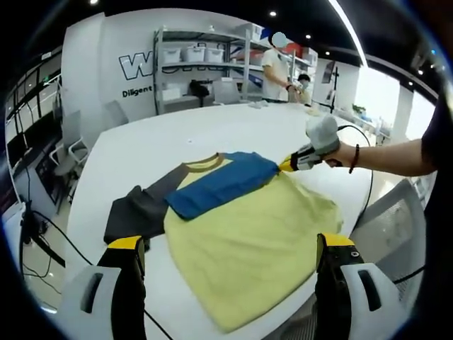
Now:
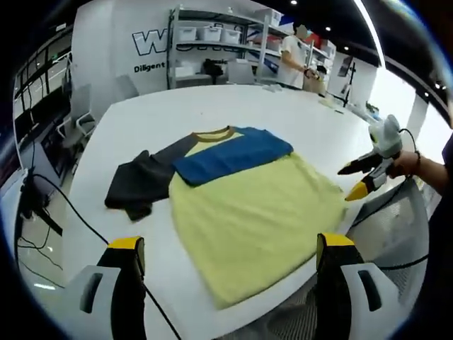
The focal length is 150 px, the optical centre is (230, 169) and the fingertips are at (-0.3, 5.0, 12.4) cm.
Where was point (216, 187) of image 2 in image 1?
[210, 219]
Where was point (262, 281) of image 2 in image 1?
[263, 305]
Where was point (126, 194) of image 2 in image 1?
[123, 231]
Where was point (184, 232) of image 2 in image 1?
[182, 267]
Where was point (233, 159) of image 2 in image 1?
[224, 188]
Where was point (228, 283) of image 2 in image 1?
[230, 311]
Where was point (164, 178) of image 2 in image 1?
[159, 213]
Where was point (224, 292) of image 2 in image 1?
[226, 319]
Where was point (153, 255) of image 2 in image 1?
[154, 288]
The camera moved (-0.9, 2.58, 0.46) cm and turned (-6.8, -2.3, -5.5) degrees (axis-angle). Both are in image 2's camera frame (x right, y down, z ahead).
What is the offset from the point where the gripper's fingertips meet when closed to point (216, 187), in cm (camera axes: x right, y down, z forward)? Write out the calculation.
In image 1: (210, 219)
Lens distortion: too large to triangulate
Depth by eye ≈ 28.6 cm
Right of the camera ≈ -2.5 cm
Down from the camera ≈ 3.3 cm
From the fingertips = (right, down, depth) - fingertips = (-2.5, 3.3, 28.6) - (-0.3, 5.0, 12.4) = (-2.2, -1.7, 16.2) cm
Would closing now pinch that exact spot? no
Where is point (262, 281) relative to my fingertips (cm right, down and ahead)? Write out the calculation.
In image 1: (263, 305)
Lens distortion: too large to triangulate
Depth by eye ≈ 16.2 cm
Right of the camera ≈ 4.5 cm
Down from the camera ≈ 15.4 cm
From the fingertips = (right, down, depth) - fingertips = (4.5, 15.4, 16.2) - (-0.3, 5.0, 12.4) = (4.8, 10.4, 3.8) cm
Would closing now pinch that exact spot? no
